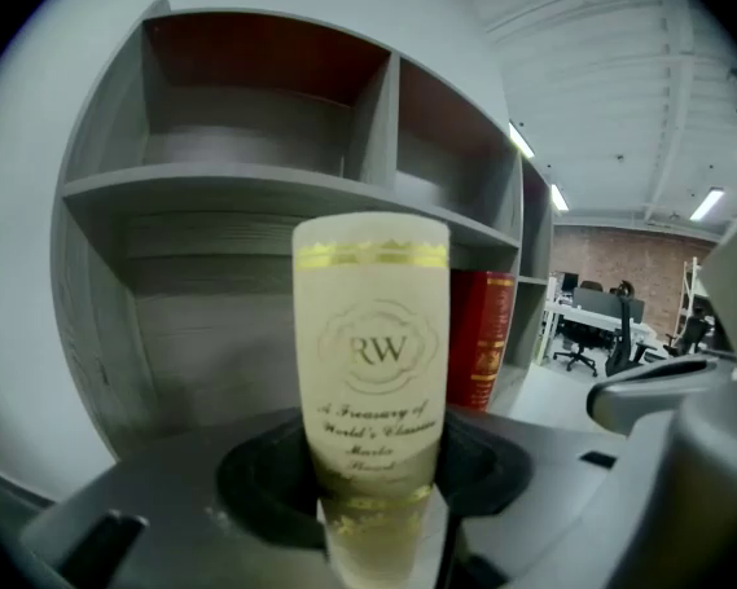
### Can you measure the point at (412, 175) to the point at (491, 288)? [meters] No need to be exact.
0.24 meters

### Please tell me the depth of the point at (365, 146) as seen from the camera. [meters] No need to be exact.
0.20 meters

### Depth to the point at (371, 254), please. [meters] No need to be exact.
0.05 meters

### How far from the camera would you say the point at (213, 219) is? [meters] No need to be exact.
0.20 meters

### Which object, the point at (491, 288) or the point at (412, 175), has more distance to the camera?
the point at (412, 175)

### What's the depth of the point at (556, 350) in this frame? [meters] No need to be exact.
2.02 meters

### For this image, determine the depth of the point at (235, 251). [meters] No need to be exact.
0.22 meters

